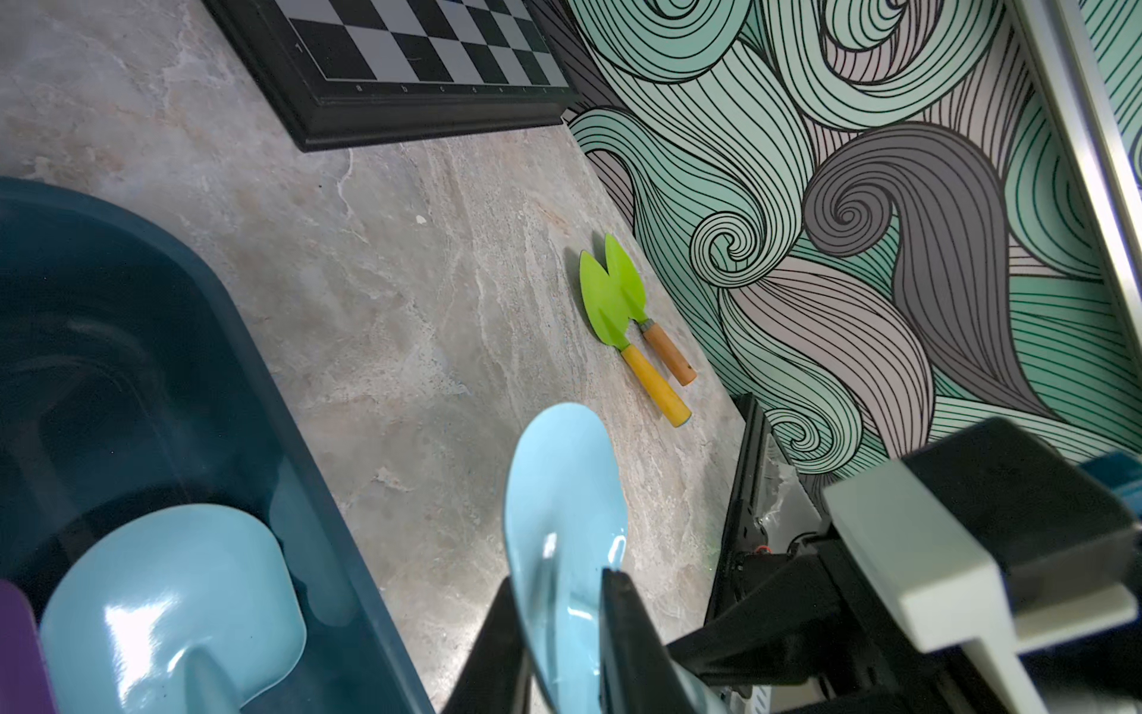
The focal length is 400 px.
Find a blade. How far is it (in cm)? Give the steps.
Position in the image: (620, 266)
Endpoints: (605, 238), (646, 318)
Span in the image = √((646 - 605)² + (318 - 238)²) = 90 px
Actual span ≈ 10.4 cm
Depth = focal length × actual span / span in the image = 400 × 10.4 / 90 = 46.2 cm
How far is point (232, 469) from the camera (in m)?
0.180
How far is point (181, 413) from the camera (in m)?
0.180
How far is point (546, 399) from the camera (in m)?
0.342
